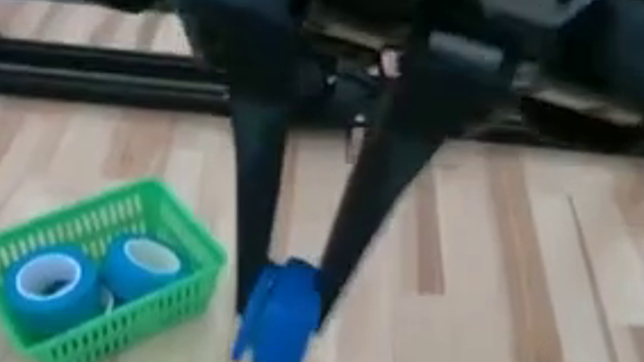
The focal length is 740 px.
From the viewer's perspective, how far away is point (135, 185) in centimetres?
58.0

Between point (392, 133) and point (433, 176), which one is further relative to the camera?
point (433, 176)

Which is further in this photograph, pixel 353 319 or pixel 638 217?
pixel 638 217

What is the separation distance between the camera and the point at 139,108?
2.476ft

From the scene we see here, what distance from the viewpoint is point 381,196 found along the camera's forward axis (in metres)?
0.187

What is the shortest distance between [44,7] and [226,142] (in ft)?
1.034

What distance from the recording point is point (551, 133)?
22.8cm

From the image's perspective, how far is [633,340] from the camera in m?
0.568

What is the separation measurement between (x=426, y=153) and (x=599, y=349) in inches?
17.41

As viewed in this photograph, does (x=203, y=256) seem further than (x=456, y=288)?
No

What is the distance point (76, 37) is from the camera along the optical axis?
32.88 inches

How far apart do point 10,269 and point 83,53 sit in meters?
0.338

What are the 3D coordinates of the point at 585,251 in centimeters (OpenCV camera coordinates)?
(23.6, 6.3, 64.5)

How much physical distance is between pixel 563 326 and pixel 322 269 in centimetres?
44.3

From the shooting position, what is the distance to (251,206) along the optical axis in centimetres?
18.8

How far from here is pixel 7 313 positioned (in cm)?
49.2

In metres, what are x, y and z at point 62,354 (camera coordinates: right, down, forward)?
(-0.170, 0.114, 0.482)

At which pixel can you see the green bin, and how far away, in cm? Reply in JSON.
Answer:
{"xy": [96, 269], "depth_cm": 52.5}
